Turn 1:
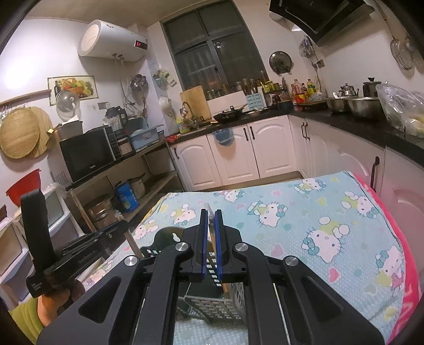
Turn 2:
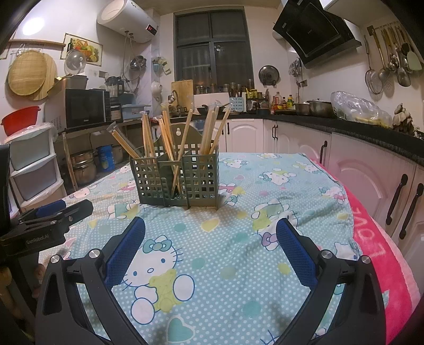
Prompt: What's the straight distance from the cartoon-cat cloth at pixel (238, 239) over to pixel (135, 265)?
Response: 0.153 m

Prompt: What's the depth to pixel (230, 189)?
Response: 0.377 m

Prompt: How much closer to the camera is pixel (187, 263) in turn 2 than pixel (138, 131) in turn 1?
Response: 1.192 m

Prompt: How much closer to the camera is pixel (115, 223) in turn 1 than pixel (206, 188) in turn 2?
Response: 0.111 m

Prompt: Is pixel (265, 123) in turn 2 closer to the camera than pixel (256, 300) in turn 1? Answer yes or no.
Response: no

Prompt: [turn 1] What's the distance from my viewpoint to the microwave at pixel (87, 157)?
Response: 0.787 m

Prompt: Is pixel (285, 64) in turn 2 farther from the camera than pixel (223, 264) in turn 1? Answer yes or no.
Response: yes

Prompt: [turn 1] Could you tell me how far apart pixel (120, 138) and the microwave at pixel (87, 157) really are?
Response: 0.362 m

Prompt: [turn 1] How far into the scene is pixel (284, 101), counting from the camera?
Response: 1.568 m

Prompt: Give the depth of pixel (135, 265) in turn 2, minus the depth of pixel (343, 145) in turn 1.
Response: -0.312 m

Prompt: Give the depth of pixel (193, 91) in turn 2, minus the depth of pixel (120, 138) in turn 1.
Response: 0.952 m

